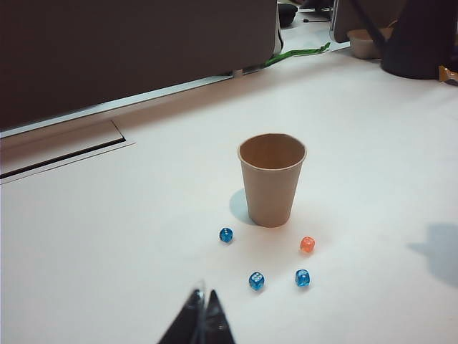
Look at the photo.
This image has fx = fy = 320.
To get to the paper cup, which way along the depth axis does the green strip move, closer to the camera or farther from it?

Closer.

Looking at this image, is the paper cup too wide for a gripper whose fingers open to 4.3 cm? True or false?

True.

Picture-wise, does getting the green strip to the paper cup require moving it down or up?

Down.

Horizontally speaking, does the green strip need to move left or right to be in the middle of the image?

Left.

